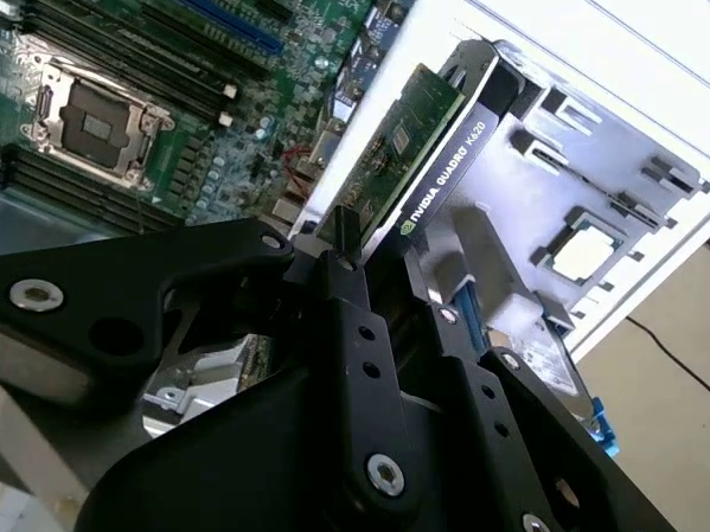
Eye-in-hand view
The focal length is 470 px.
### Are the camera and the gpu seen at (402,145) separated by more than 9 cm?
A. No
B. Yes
B

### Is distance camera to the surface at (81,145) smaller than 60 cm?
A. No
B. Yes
B

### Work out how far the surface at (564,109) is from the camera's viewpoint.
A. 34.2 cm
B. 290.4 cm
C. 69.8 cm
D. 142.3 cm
A

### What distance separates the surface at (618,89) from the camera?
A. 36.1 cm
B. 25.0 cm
A

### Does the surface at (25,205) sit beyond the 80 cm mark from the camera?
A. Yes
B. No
B

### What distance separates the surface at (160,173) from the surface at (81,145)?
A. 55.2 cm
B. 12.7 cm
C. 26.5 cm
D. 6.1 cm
D

